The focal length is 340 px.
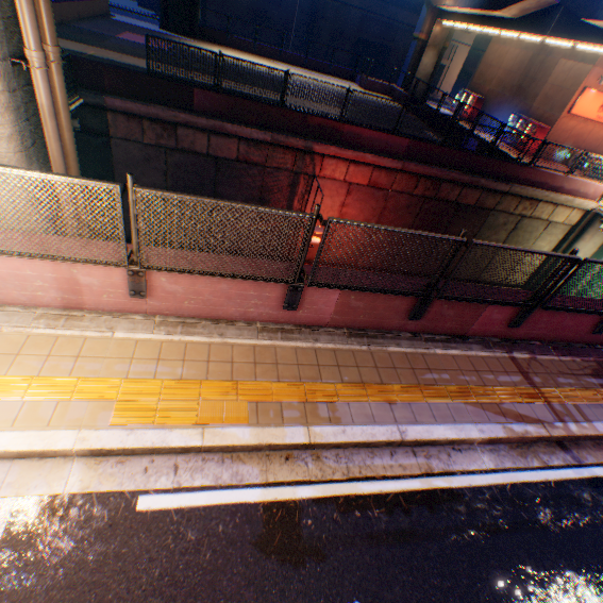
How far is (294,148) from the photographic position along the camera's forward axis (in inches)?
553

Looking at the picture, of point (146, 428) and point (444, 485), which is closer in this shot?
point (146, 428)

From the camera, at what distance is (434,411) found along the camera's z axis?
5420 millimetres

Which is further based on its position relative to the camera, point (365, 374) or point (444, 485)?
point (365, 374)

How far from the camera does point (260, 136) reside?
13544mm

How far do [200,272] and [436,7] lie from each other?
3500 cm

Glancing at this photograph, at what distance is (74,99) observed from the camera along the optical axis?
1152 cm

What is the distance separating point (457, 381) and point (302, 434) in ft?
10.3

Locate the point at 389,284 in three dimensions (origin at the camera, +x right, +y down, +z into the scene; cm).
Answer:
(143, -28, 546)

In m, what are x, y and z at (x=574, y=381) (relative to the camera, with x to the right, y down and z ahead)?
(5.50, 1.60, 6.81)

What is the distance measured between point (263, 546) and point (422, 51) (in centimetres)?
3923

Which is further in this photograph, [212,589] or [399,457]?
[399,457]

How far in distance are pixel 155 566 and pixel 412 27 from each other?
51.0m

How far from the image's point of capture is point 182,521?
12.3 feet

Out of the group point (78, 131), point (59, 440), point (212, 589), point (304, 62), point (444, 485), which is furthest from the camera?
point (304, 62)

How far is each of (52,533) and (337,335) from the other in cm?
443

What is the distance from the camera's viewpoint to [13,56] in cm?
460

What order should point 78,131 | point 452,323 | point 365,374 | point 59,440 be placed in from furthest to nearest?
point 78,131 → point 452,323 → point 365,374 → point 59,440

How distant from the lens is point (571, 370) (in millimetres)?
7048

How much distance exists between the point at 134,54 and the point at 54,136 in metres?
17.8

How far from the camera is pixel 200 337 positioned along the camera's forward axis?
5.40 m

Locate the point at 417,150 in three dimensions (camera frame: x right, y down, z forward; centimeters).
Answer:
(525, -683, 1515)

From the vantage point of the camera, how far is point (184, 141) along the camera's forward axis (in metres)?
13.5
